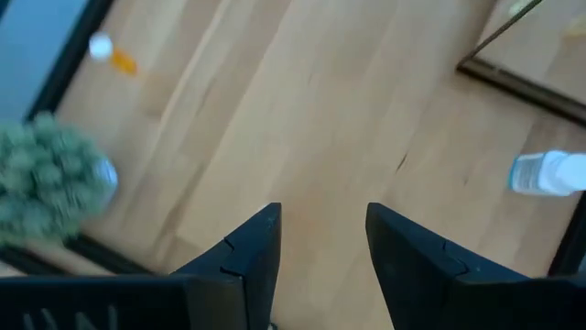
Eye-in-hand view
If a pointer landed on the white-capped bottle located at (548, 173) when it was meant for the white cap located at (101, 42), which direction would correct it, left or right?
left
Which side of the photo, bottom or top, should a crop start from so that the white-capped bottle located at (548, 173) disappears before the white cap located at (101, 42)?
bottom
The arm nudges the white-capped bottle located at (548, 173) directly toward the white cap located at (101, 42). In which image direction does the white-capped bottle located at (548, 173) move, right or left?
left
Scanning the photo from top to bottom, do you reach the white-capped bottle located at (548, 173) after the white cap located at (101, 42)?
yes
